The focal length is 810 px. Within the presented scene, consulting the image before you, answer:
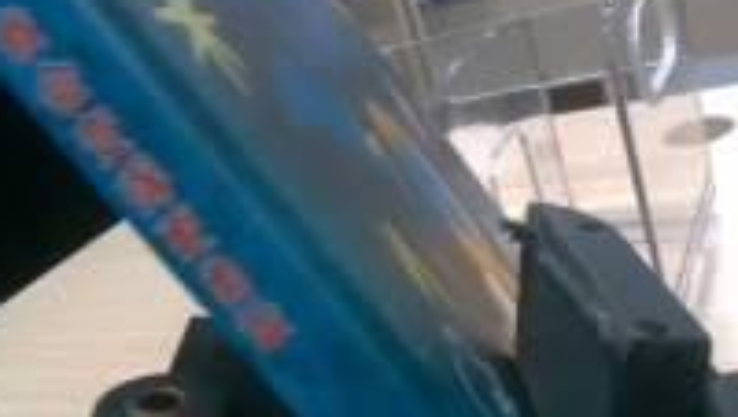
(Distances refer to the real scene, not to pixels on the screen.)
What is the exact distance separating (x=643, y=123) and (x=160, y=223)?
0.922 ft

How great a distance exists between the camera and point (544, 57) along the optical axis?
425 millimetres

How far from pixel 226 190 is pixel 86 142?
0.034 feet

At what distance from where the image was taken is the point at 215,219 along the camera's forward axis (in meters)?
0.058

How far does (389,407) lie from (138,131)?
0.028 meters

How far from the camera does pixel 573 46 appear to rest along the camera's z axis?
41.0 cm

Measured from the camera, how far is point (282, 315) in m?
0.060

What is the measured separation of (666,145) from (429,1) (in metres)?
1.562

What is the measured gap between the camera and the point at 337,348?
0.200 feet

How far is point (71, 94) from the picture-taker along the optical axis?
55 mm

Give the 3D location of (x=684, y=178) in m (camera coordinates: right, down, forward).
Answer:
(0.141, -0.013, 0.364)

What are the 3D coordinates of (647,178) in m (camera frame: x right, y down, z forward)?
(0.105, -0.011, 0.307)

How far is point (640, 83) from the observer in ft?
1.021

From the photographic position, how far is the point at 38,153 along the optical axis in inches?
63.62

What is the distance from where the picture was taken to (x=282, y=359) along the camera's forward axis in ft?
0.202

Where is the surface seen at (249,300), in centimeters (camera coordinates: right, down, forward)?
(-0.9, 0.7, 6.0)
